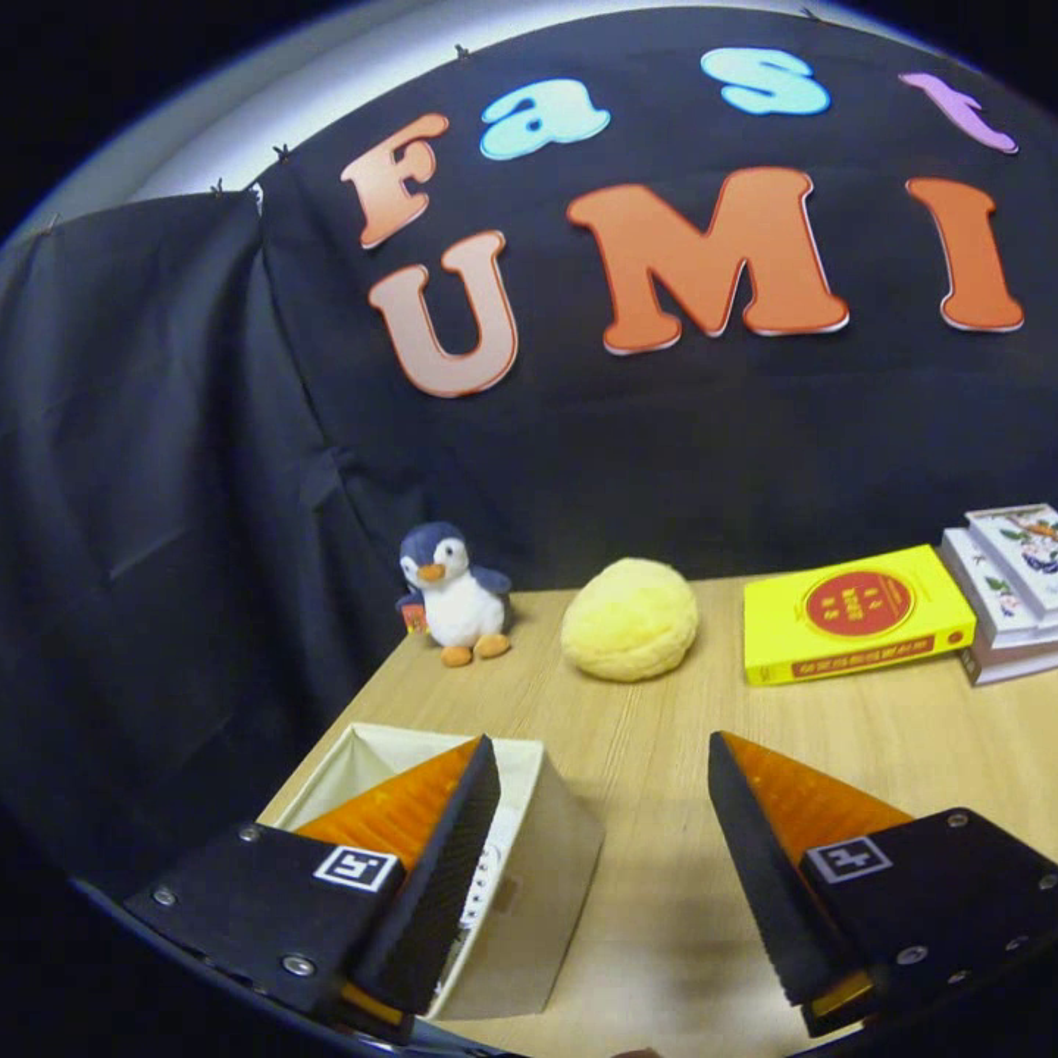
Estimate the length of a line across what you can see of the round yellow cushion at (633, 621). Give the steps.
True span ≈ 14.6 cm
Edges: (572, 601), (692, 641)
Span in pixels = sqrt((692 - 572)^2 + (641 - 601)^2) = 126 px
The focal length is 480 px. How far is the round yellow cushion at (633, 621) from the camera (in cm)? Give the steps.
Distance = focal length * true span / span in pixels = 480 * 14.6 / 126 = 55.6 cm
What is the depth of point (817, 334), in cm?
55.2
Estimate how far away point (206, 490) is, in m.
0.718
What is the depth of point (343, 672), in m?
0.958
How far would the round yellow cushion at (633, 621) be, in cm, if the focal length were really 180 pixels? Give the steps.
Distance = focal length * true span / span in pixels = 180 * 14.6 / 126 = 20.9 cm
